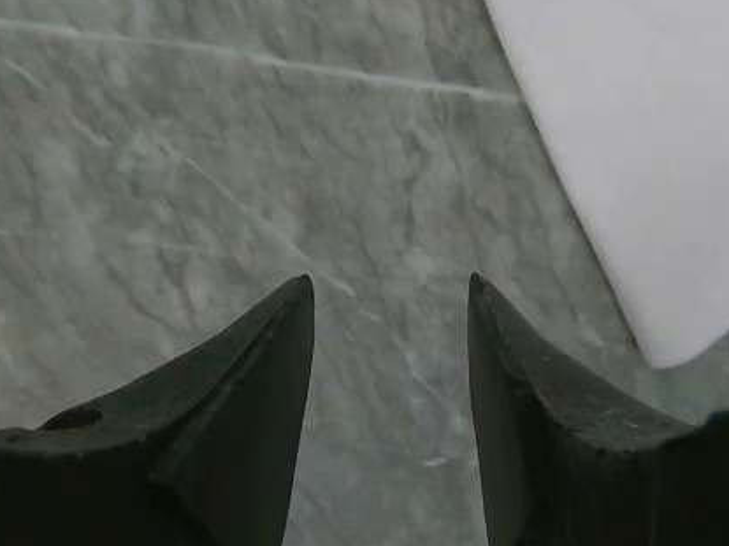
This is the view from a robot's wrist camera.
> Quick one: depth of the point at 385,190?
Approx. 0.263m.
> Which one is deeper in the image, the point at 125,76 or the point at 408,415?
The point at 408,415.
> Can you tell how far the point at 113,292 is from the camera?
Approx. 0.272m.
